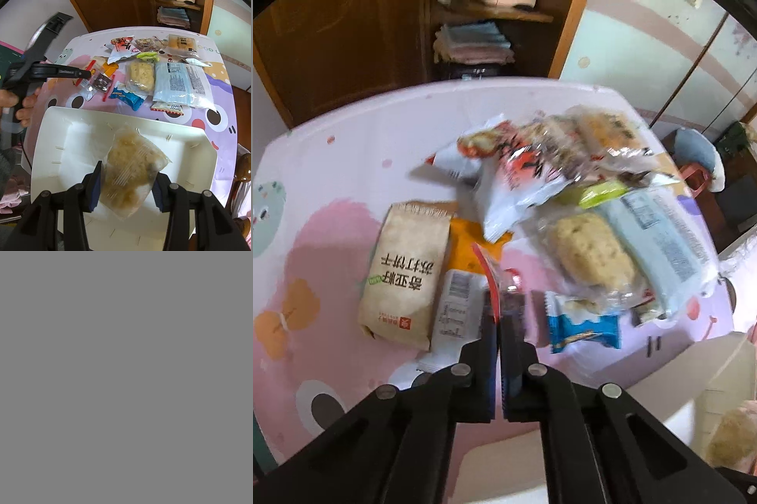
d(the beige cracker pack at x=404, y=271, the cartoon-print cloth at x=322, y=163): 19.5cm.
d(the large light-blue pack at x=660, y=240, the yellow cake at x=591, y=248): 8.5cm.
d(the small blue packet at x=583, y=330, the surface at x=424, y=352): 12.7cm.
